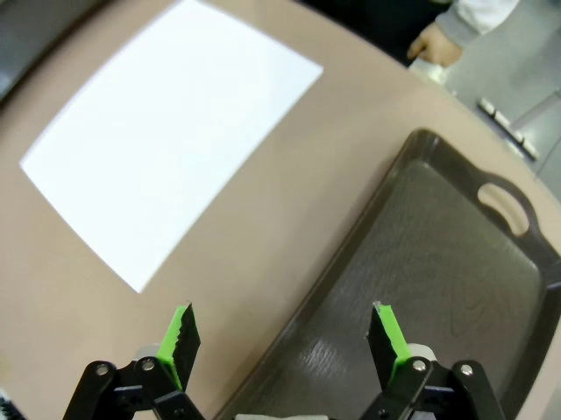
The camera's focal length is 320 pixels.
Which is further into the scene, the surface at (410,95) or the surface at (263,346)?
surface at (410,95)
What is the true 3D distance from the sheet @ (171,130) to the surface at (410,95)? Use inches. Just the number.
10.5
distance camera the sheet @ (171,130)
Use inches. Just the number.
11.4
Range to the surface at (204,318)? Use inches. Just the number.
10.1
Could you estimate how far the surface at (273,180) is from the camera? Use inches. Just the number.
11.4
Is the surface at (286,394) farther from the camera than the surface at (548,176), or is it the other way around?
surface at (548,176)
Range to the surface at (493,367)? Use inches. Just the number.
10.3
